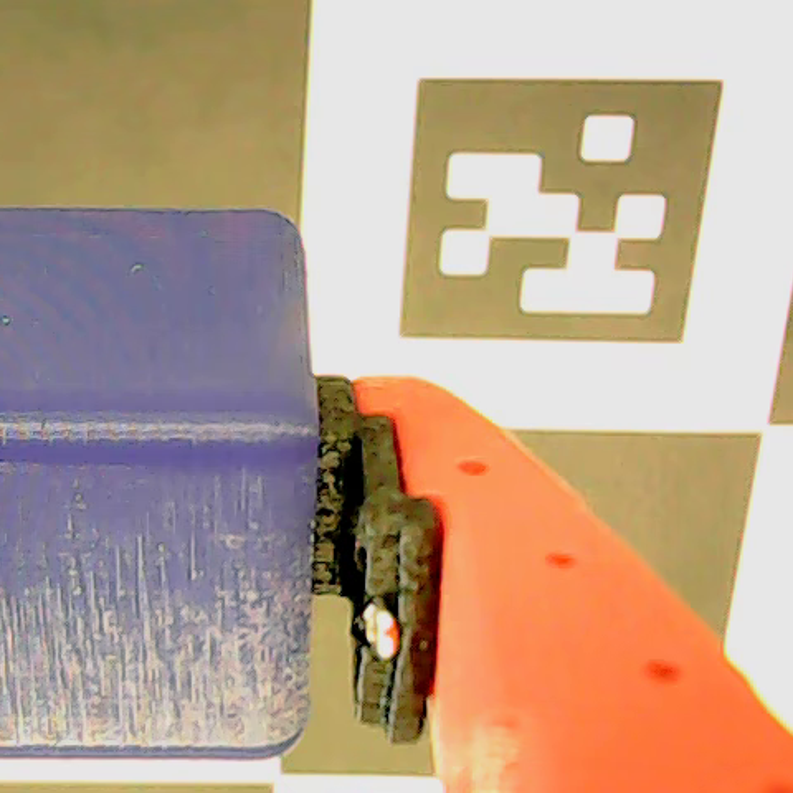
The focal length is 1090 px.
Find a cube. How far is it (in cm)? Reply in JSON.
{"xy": [81, 420], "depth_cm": 10.6}
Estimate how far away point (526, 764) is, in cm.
7.2
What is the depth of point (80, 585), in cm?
11.0
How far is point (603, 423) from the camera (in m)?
0.29
